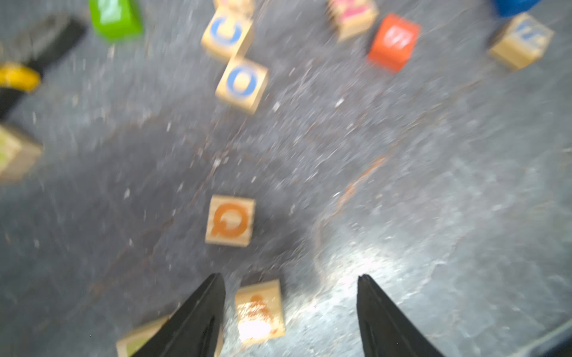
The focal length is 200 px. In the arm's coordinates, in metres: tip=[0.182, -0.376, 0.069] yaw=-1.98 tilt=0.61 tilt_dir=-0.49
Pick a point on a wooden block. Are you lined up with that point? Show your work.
Wooden block: at (259, 299)
Where the gripper would land, going straight down: (284, 255)
Gap right in the image ≈ -0.017 m
Gap up in the image ≈ -0.023 m
Image right, in the arm's axes = (cos(yaw), sin(yaw)) = (cos(-1.98), sin(-1.98)) = (-0.398, -0.917)
Image up, in the arm's axes = (-sin(yaw), cos(yaw)) = (0.917, -0.398)
Move = gap right * image right + gap up * image up = -0.017 * (-0.398, -0.917) + (-0.023) * (0.917, -0.398) = (-0.014, 0.025) m
Target = tip + move = (0.182, -0.376) + (-0.014, 0.025) = (0.168, -0.351) m
Length of the move = sqrt((-0.014)^2 + 0.025^2) = 0.029 m
Lined up (within 0.02 m)? 0.029 >= 0.02, so no
